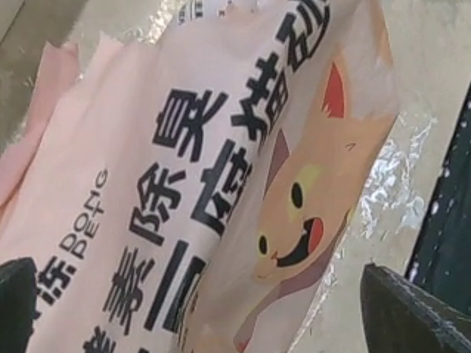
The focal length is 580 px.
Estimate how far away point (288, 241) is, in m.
0.231
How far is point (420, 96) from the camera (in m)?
0.362
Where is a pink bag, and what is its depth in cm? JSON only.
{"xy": [179, 185], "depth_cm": 16.5}
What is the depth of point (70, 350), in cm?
17.9
